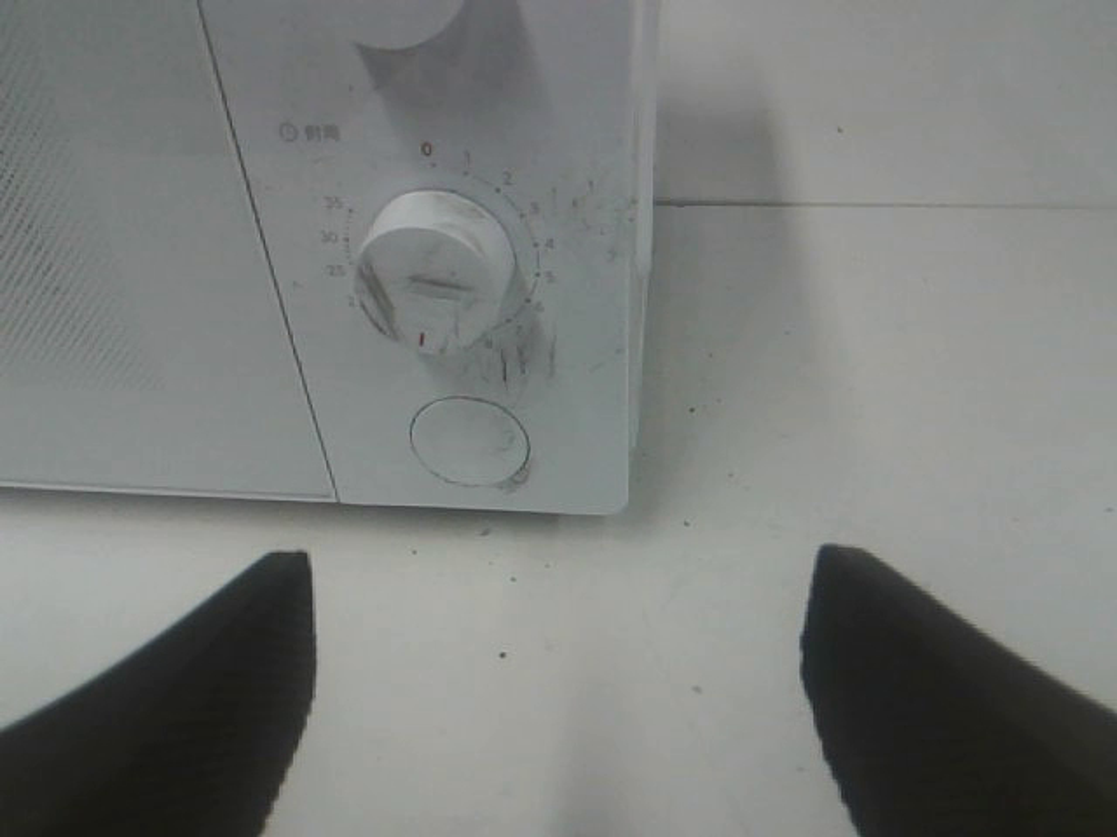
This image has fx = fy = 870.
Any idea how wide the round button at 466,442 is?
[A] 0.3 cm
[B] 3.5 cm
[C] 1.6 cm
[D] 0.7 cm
B
